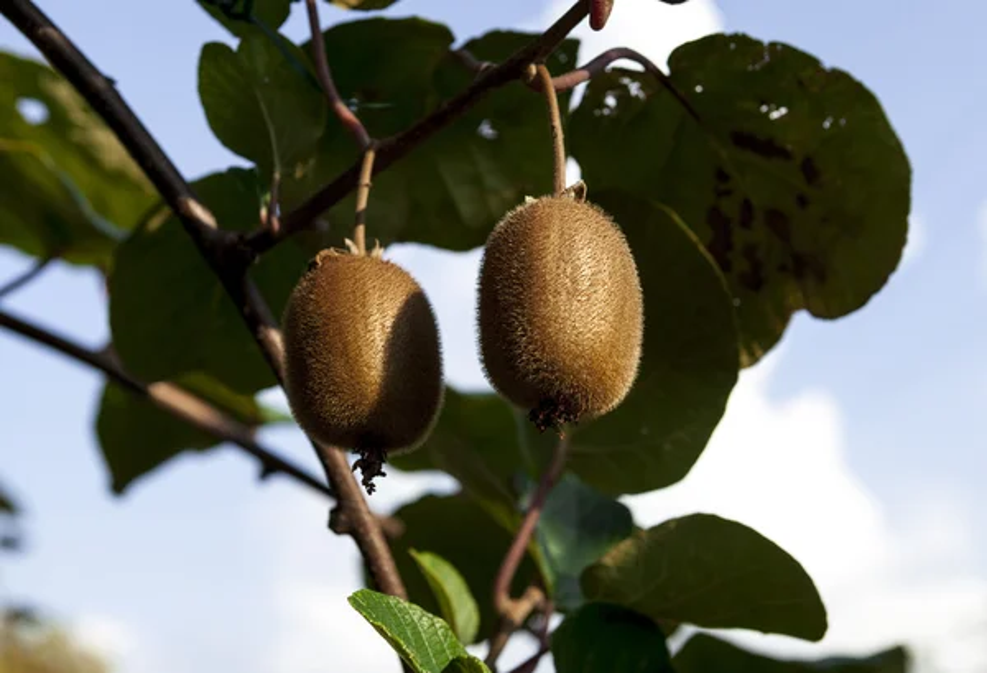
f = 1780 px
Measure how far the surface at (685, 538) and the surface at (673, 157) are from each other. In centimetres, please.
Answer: about 10.5 centimetres
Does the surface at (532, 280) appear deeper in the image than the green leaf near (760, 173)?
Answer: no
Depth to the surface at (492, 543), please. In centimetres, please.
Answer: about 55.9 centimetres
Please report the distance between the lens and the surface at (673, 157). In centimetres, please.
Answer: about 49.2 centimetres
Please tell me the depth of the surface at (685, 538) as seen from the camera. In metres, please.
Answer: about 0.468 metres
